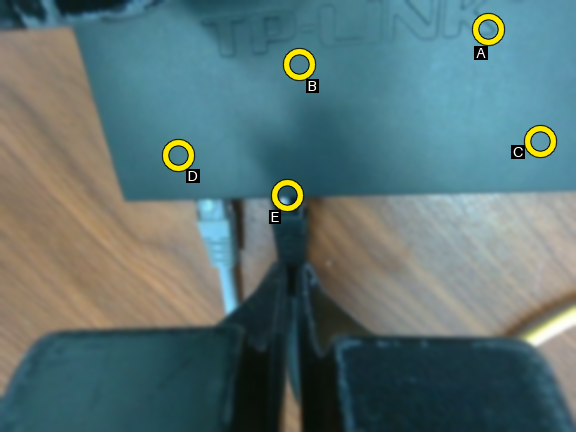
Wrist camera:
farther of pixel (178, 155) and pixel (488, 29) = pixel (178, 155)
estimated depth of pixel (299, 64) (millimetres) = 101
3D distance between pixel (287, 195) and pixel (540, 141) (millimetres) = 76
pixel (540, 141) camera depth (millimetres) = 100
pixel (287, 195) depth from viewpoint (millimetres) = 117
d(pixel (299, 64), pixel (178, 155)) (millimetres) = 48
